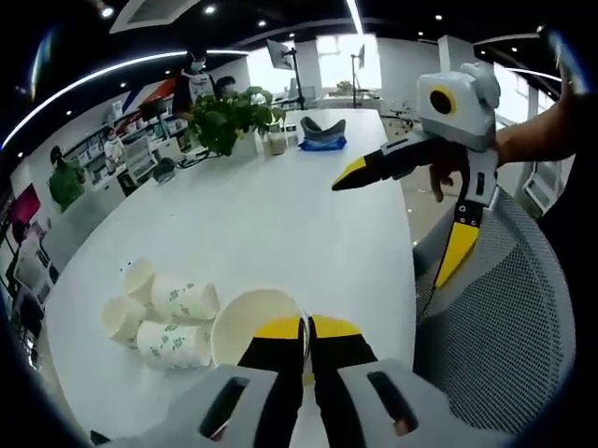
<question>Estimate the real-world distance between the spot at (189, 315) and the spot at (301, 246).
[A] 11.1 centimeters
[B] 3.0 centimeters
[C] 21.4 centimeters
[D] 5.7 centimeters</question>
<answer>C</answer>
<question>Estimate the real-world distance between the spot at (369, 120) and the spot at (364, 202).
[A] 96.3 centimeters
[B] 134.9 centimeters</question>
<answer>A</answer>
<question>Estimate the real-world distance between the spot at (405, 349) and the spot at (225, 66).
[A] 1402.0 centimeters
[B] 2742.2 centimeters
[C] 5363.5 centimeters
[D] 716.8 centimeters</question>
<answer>D</answer>
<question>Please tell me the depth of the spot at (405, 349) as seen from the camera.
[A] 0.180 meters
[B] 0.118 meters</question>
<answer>A</answer>
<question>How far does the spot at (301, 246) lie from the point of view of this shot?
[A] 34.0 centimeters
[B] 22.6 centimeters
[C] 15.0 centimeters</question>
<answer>A</answer>
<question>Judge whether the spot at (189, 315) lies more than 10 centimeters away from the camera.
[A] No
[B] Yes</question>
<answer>B</answer>
